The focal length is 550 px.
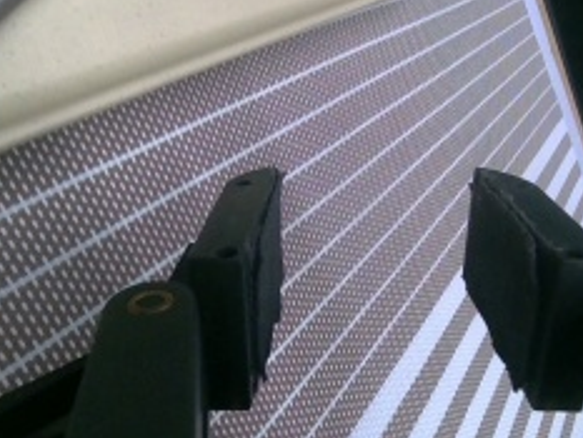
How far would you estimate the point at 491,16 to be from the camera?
0.998 feet

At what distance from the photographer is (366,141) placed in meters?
0.194

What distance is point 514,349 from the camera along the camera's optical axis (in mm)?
80

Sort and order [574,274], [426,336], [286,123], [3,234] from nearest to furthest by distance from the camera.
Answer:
[574,274] < [3,234] < [286,123] < [426,336]

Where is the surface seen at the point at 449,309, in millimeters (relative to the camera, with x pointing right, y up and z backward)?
(64, -36, -217)

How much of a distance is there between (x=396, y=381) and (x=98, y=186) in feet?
0.390

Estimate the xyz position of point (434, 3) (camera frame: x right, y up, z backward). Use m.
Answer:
(0.068, 0.103, -0.251)

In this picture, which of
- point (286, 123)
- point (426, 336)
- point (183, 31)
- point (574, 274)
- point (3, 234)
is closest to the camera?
point (574, 274)

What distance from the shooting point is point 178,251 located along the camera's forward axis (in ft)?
0.433

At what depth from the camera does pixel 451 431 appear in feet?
0.673

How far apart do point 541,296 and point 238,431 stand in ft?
0.293

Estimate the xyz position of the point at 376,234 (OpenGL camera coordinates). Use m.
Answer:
(0.030, -0.005, -0.190)

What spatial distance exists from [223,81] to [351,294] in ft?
0.252

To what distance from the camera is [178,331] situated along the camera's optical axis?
66mm

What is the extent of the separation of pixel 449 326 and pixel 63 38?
0.555 ft

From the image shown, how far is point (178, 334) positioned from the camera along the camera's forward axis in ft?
0.214

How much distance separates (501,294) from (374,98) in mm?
130

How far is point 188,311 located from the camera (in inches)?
2.72

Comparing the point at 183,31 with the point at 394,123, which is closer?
the point at 183,31

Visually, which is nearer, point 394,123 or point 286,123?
point 286,123

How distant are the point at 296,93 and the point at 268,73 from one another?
1.2cm

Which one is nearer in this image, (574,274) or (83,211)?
(574,274)

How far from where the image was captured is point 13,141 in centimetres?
9.5
